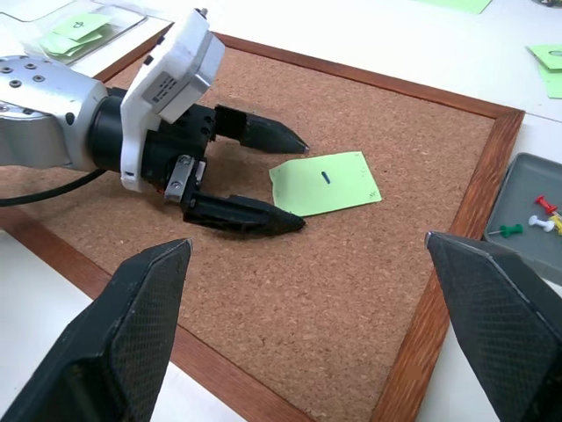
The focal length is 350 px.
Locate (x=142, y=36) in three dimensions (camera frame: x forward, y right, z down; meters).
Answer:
(0.434, -0.169, -0.222)

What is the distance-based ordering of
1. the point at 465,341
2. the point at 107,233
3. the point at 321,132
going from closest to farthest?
1. the point at 465,341
2. the point at 107,233
3. the point at 321,132

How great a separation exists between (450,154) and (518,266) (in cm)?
21.4

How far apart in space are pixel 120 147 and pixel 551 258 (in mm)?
274

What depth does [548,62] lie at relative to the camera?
33.3cm

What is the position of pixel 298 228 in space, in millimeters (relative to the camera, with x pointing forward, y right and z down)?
(230, 15, 11)

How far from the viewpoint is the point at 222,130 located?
264 millimetres

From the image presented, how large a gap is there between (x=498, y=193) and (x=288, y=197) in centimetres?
14.6

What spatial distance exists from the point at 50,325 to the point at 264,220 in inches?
5.80

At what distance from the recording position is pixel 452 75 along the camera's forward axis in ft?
1.098

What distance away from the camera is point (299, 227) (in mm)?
231

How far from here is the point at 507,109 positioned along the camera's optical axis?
28.1 cm

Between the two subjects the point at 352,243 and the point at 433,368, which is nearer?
the point at 433,368

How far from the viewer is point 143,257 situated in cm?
8.0

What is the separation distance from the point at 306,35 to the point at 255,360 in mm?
357

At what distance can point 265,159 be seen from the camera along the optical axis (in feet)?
0.896

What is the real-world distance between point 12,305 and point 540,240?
13.44 inches

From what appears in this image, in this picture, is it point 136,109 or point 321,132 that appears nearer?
point 136,109

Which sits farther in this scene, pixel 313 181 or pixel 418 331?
pixel 313 181

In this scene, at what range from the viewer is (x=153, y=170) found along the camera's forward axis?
0.694ft

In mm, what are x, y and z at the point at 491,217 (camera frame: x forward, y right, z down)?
(226, 142, 4)

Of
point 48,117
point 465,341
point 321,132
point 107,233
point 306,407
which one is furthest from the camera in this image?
point 321,132

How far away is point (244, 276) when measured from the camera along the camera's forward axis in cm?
21.5
